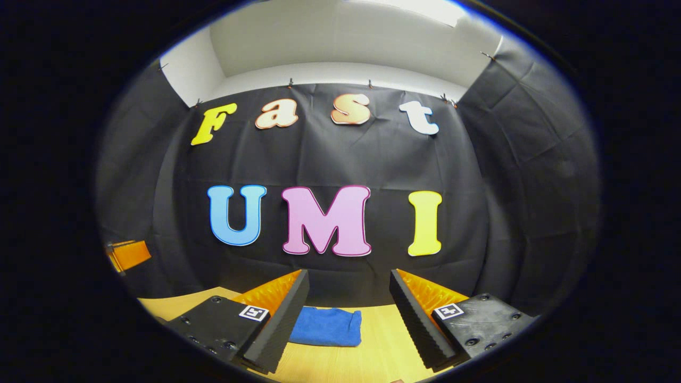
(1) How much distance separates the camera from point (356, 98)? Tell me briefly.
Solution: I'd say 801 mm.
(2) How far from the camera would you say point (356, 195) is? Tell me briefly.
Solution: Roughly 666 mm.
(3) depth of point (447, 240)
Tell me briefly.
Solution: 637 mm or so.
